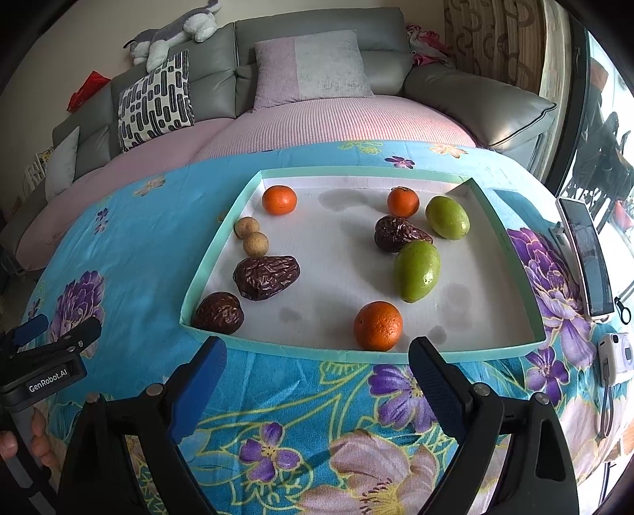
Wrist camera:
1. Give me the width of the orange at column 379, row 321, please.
Maybe 0.033 m.
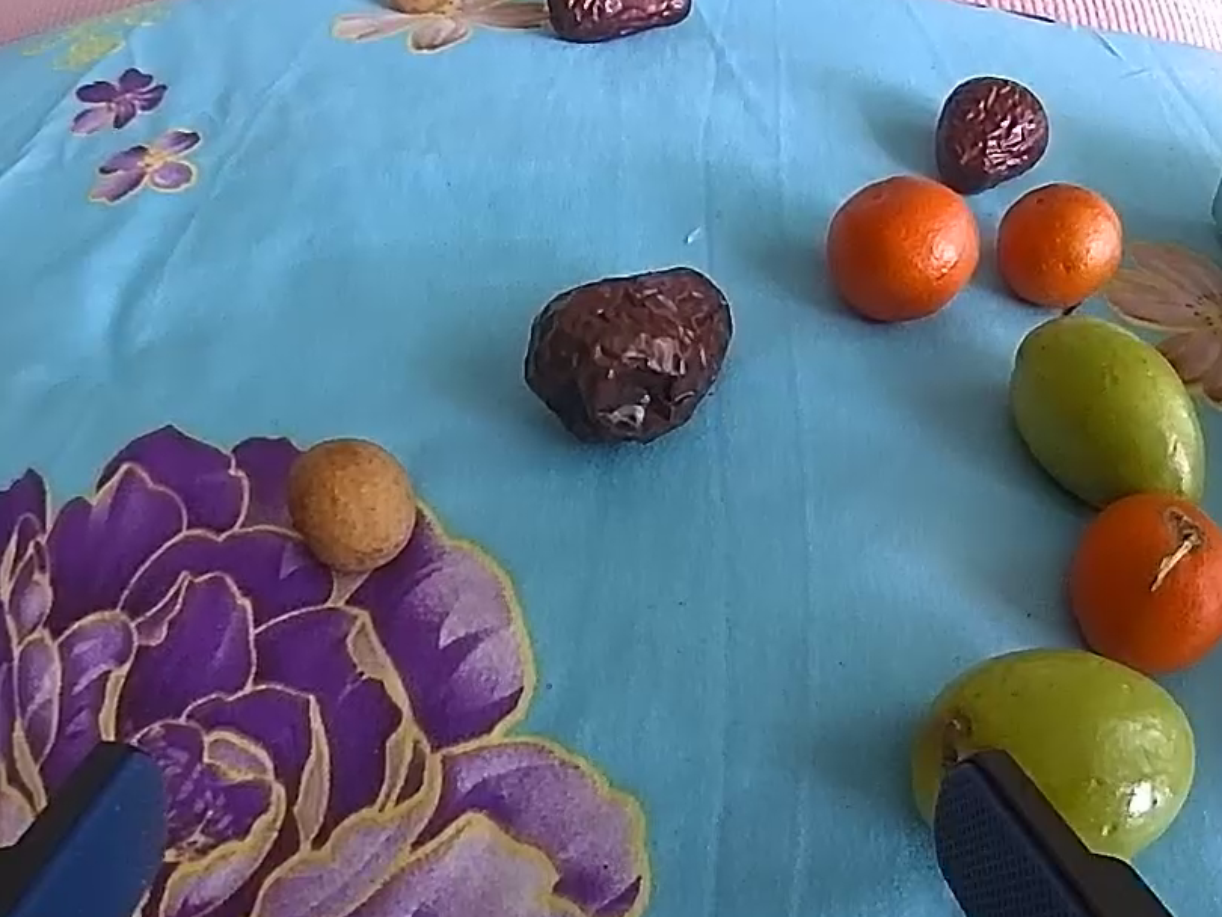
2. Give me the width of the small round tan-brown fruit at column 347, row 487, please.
Maybe 0.025 m.
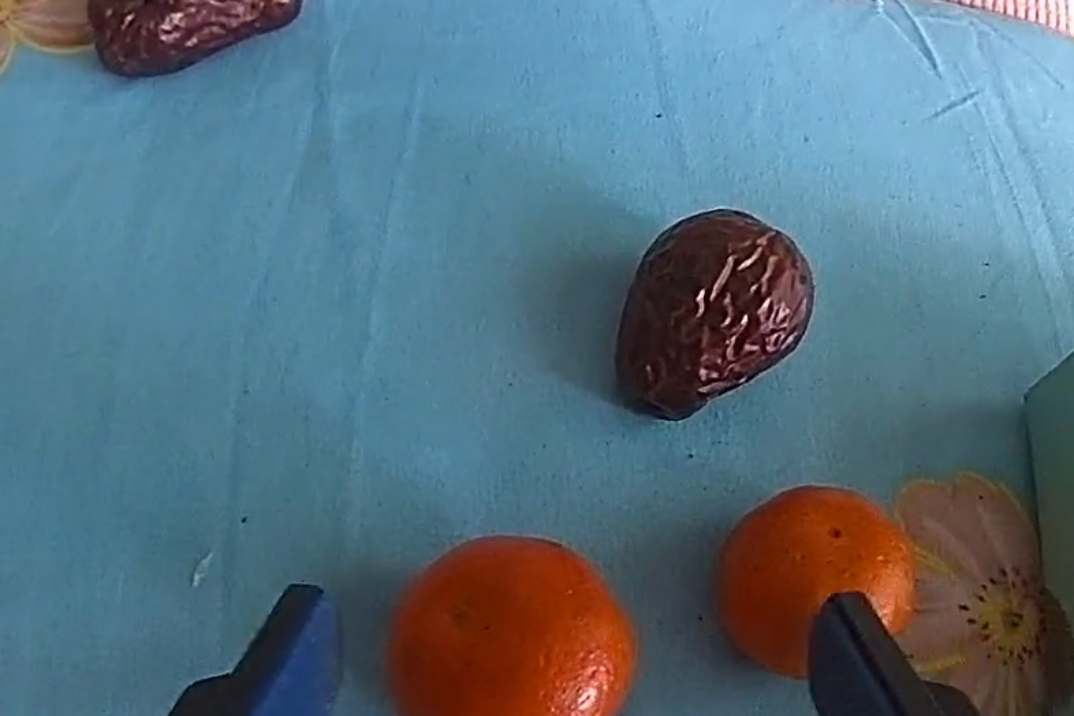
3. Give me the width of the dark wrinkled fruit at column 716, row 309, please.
Maybe 0.042 m.
